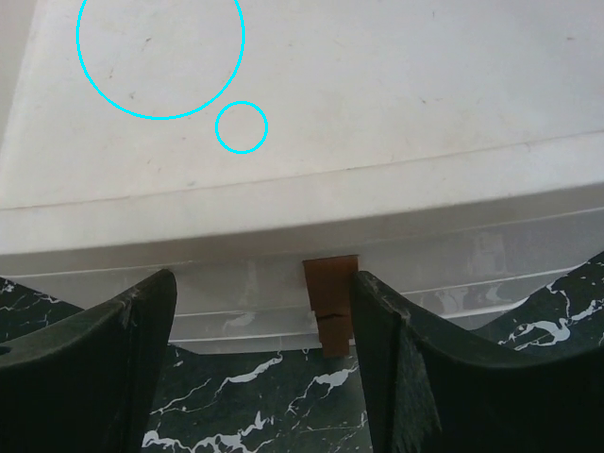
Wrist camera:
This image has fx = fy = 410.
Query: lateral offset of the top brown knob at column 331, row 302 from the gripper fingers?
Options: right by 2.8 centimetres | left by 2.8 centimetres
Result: right by 2.8 centimetres
